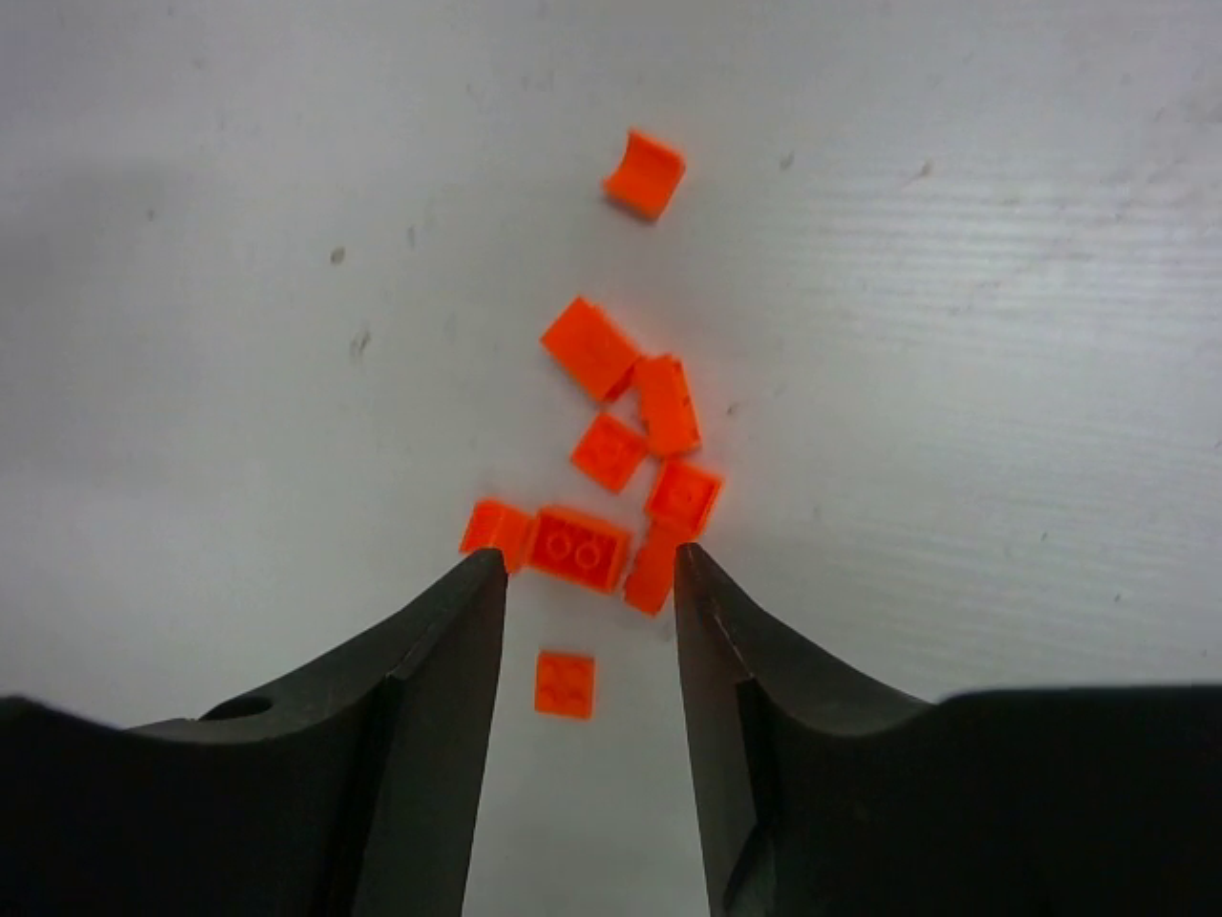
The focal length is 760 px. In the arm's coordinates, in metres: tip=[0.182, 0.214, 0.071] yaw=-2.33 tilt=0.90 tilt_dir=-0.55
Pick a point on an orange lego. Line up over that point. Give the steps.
Orange lego: at (652, 170)
Spot straight below the gripper: (643, 538)
Offset right in the image ≈ 0.004 m
Offset up in the image ≈ 0.093 m
Image right, in the arm's axes = (cos(yaw), sin(yaw)) = (cos(-2.33), sin(-2.33)) = (-0.688, -0.725)
Image up, in the arm's axes = (-sin(yaw), cos(yaw)) = (0.725, -0.688)
Move = offset right · image right + offset up · image up = 0.004 · (-0.688, -0.725) + 0.093 · (0.725, -0.688) = (0.065, -0.067) m
Target = tip + move = (0.182, 0.214) + (0.065, -0.067) = (0.247, 0.147) m
Distance to move = √(0.065² + (-0.067)²) = 0.093 m
Lined up before moving (within 0.02 m)? 0.093 ≥ 0.02, so no
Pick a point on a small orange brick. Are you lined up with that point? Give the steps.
Small orange brick: at (562, 677)
Spot straight below the gripper: (643, 538)
Offset right in the image ≈ -0.026 m
Offset up in the image ≈ -0.040 m
Image right, in the arm's axes = (cos(yaw), sin(yaw)) = (cos(-2.33), sin(-2.33)) = (-0.688, -0.725)
Image up, in the arm's axes = (-sin(yaw), cos(yaw)) = (0.725, -0.688)
Move = offset right · image right + offset up · image up = -0.026 · (-0.688, -0.725) + (-0.040) · (0.725, -0.688) = (-0.011, 0.046) m
Target = tip + move = (0.182, 0.214) + (-0.011, 0.046) = (0.171, 0.260) m
Distance to move = √((-0.011)² + 0.046²) = 0.047 m
Lined up (within 0.02 m)? 0.047 ≥ 0.02, so no
